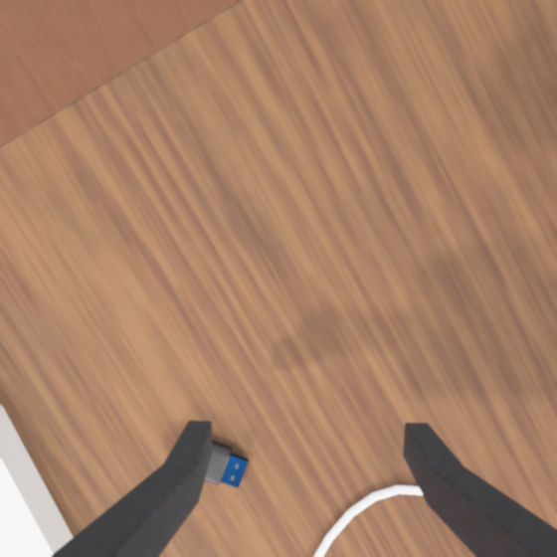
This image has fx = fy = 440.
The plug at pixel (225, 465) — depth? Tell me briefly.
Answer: Roughly 200 mm from the viewpoint.
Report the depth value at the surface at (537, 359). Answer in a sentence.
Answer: It's 198 mm away.
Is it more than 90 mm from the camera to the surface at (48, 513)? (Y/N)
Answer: Y
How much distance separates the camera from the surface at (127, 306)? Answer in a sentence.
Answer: I'd say 199 mm.
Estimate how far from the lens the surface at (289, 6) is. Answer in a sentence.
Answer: The surface at (289, 6) sits about 182 mm away.
